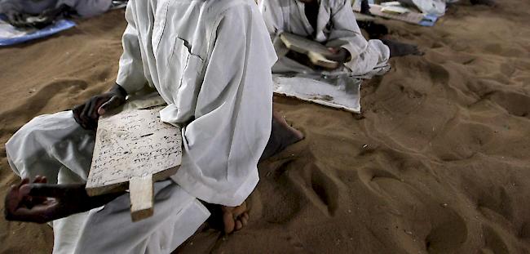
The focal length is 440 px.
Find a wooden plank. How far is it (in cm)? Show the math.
Pixel: (133, 151)
Endpoints: (86, 181), (174, 126)
Apparent size = √((174 - 86)² + (181 - 126)²) = 104 px
Real size ≈ 25.7 cm
Distance = focal length × real size / apparent size = 440 × 25.7 / 104 = 108.7 cm
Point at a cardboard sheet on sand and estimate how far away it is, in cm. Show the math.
Pixel: (320, 91)
Endpoints: (272, 80), (359, 98)
Apparent size = √((359 - 272)² + (98 - 80)²) = 89 px
Real size ≈ 39.9 cm
Distance = focal length × real size / apparent size = 440 × 39.9 / 89 = 197.3 cm
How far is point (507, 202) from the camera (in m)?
1.398
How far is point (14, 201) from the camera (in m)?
0.979
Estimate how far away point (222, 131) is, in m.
1.082
